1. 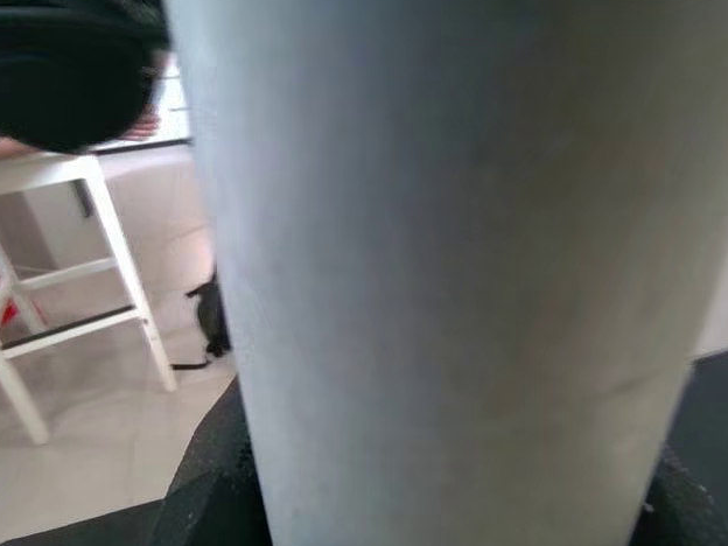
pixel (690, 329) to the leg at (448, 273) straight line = 1.2 inches.
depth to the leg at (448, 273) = 1.9 inches.
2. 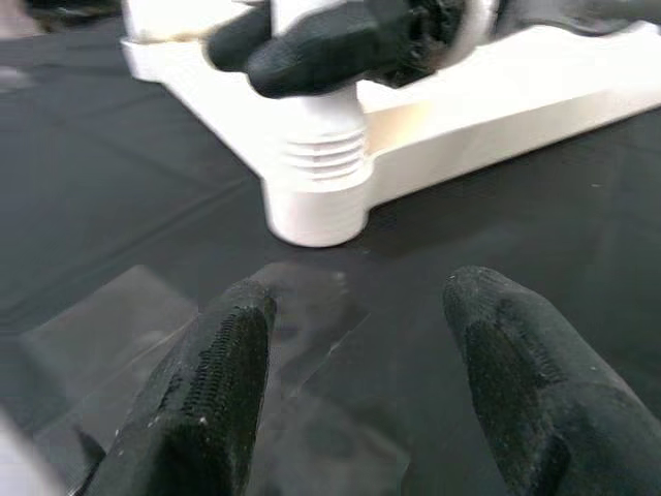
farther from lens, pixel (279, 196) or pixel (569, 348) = Pixel (279, 196).
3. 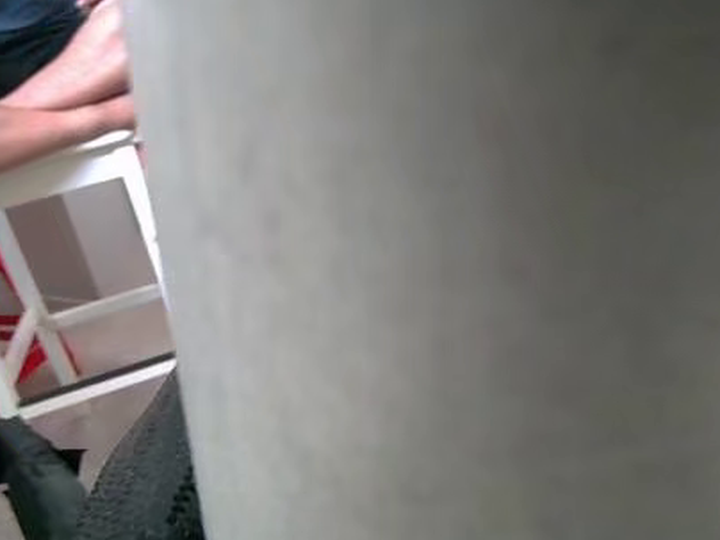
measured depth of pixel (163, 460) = 2.8 inches.
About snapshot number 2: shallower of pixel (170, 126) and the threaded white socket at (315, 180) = The threaded white socket at (315, 180).
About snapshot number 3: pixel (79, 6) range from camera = 41.8 inches.
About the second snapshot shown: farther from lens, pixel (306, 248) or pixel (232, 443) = Pixel (306, 248).
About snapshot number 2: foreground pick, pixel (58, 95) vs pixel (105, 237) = Pixel (105, 237).
